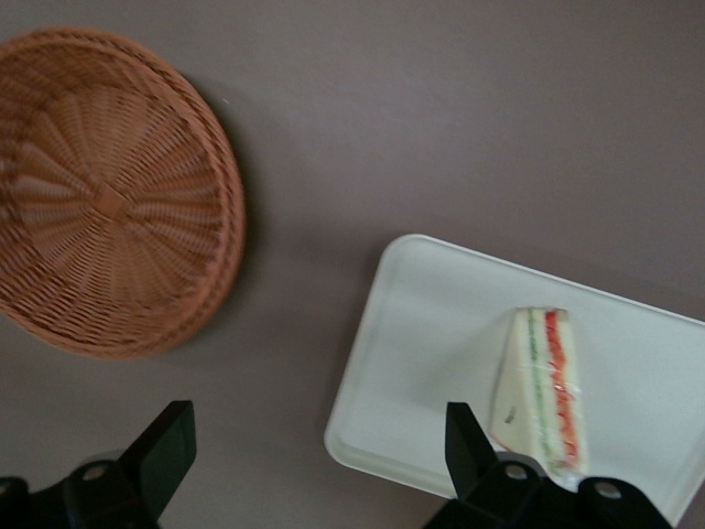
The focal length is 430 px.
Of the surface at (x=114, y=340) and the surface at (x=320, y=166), the surface at (x=320, y=166) is lower.
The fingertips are 266 millimetres off the work surface.
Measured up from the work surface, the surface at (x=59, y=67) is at 33 millimetres.
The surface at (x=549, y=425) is 84 millimetres above the work surface.
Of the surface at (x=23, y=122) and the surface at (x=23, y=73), the surface at (x=23, y=122) is lower.
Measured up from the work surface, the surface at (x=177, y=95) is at 58 millimetres.
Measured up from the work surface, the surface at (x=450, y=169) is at 0 millimetres.
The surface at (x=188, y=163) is 16 millimetres above the work surface.
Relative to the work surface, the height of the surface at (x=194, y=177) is 16 millimetres.
